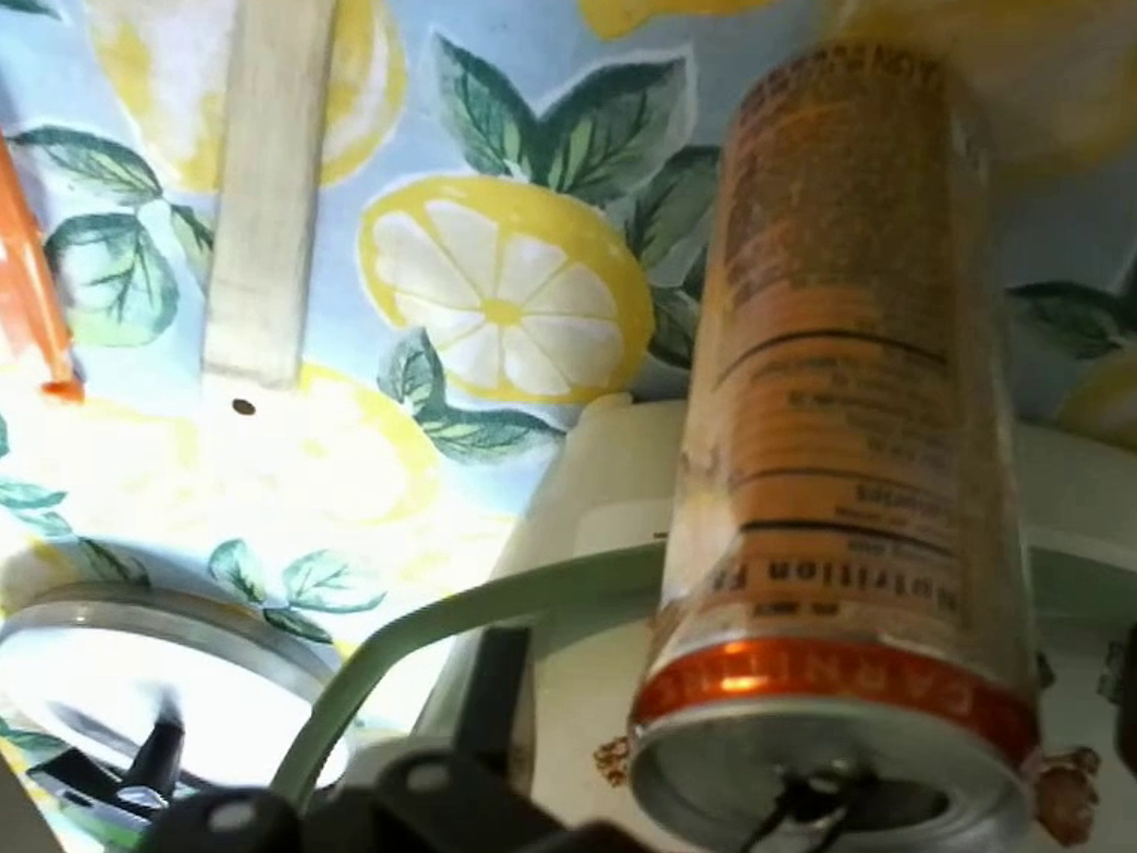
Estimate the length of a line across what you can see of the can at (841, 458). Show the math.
True size ≈ 5.0 cm
Opposite edges: (679, 458), (1010, 458)
Size in pixels = 1010 − 679 = 331 px
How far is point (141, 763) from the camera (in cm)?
46.6
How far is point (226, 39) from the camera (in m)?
0.240
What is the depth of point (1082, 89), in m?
0.214
